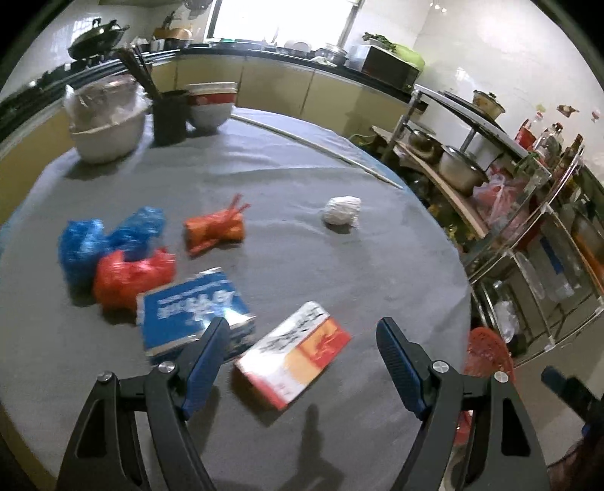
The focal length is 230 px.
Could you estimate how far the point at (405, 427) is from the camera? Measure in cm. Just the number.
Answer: 17.4
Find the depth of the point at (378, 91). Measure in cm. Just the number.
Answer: 119.0
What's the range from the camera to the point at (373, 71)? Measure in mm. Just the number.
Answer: 1188
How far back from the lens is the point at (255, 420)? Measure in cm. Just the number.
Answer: 15.5
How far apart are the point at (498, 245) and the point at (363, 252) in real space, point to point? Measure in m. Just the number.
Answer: 0.535
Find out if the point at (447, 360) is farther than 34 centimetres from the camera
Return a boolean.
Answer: False
